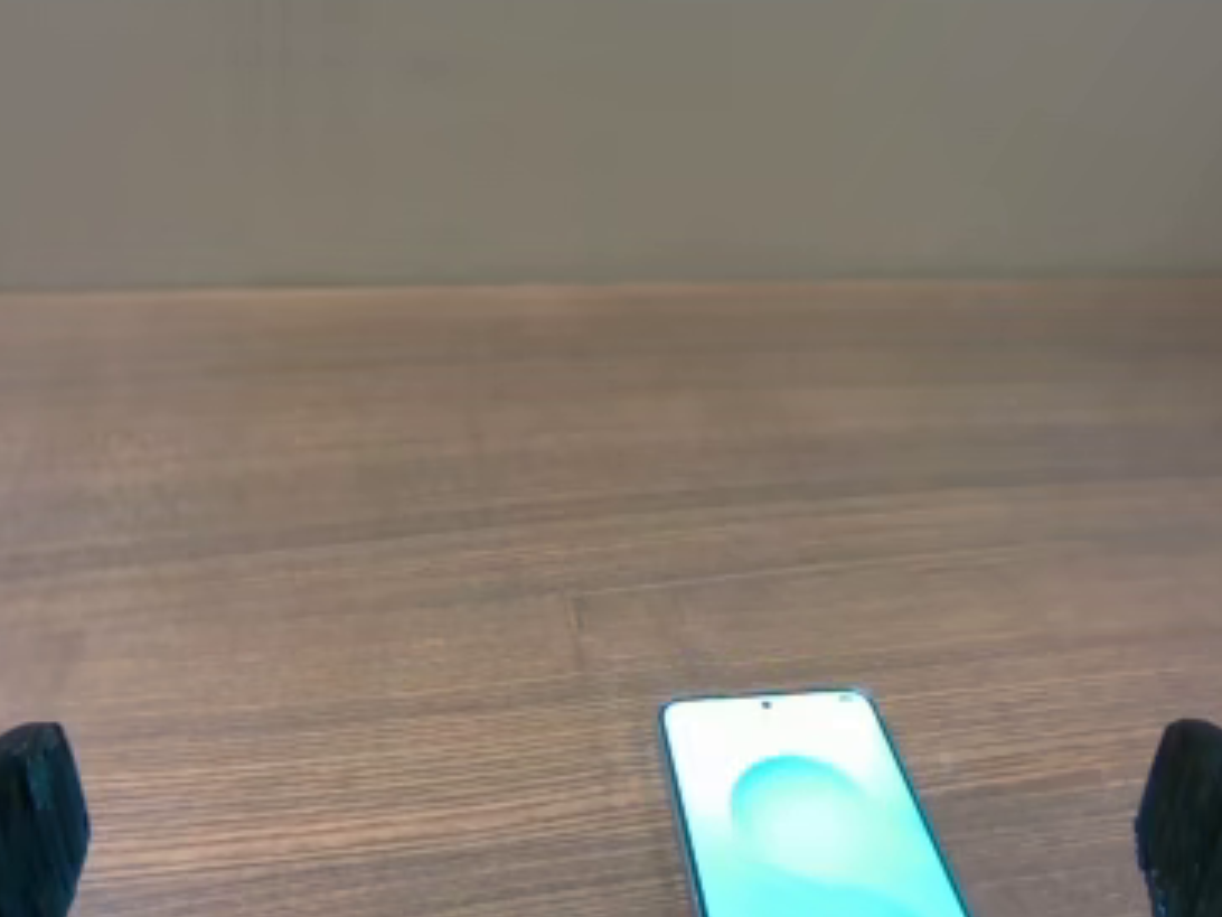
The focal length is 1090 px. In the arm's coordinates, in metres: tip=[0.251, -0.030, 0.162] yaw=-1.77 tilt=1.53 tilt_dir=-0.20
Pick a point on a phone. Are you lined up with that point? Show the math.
Phone: pixel (820, 831)
Spot straight below the gripper: below the image
Gap right in the image ≈ 0.068 m
Gap up in the image ≈ 0.139 m
Image right, in the arm's axes = (cos(yaw), sin(yaw)) = (cos(-1.77), sin(-1.77)) = (-0.198, -0.980)
Image up, in the arm's axes = (-sin(yaw), cos(yaw)) = (0.980, -0.198)
Move = gap right × image right + gap up × image up = 0.068 × (-0.198, -0.980) + 0.139 × (0.980, -0.198) = (0.123, -0.094) m
Target = tip + move = (0.251, -0.030) + (0.123, -0.094) = (0.374, -0.124) m
Distance to move = √(0.123² + (-0.094)²) = 0.155 m
Lined up (within 0.02 m)? 0.155 ≥ 0.02, so no
